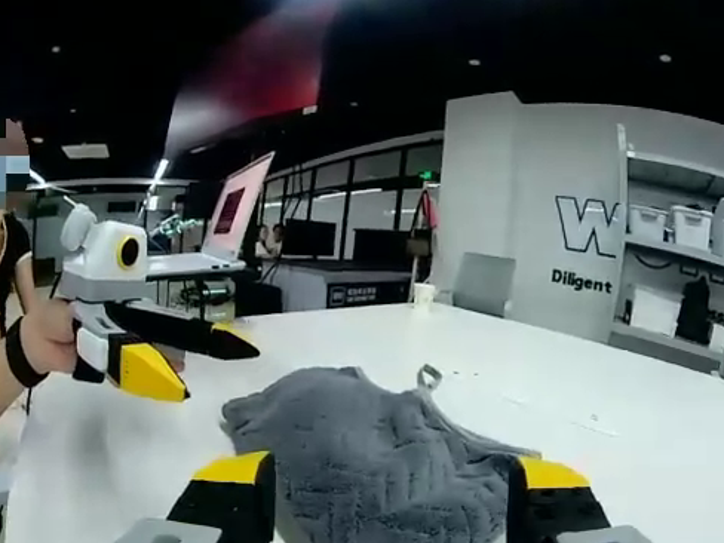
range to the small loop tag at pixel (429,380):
270 millimetres
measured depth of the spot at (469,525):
116 millimetres
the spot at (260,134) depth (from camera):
630 millimetres
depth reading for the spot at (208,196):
2415 millimetres
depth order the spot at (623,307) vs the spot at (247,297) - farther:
the spot at (247,297)
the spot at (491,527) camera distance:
116 millimetres
